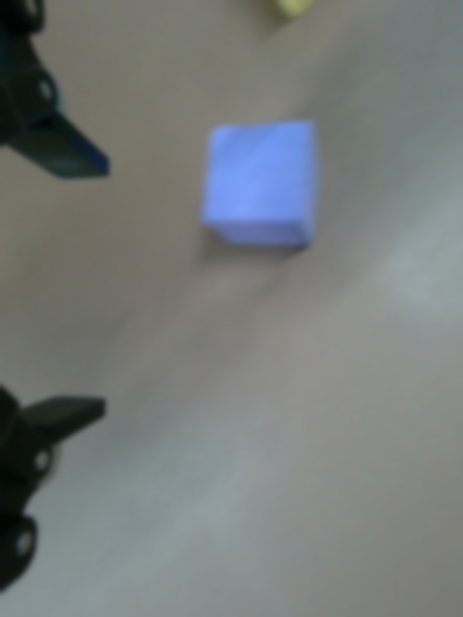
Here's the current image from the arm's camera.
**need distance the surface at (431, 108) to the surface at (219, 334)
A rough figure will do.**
21 cm

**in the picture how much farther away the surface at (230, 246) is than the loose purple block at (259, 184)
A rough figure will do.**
7 cm

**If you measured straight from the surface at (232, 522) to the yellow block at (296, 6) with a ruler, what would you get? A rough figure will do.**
38 cm

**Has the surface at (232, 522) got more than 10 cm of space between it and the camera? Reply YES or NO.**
YES

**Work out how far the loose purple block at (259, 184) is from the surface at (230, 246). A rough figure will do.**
7 cm

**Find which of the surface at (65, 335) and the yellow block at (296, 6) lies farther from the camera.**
the surface at (65, 335)

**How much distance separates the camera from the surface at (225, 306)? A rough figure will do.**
28 cm

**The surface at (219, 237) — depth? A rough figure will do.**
29 cm

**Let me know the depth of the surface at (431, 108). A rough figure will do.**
25 cm

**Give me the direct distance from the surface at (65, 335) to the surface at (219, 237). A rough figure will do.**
16 cm

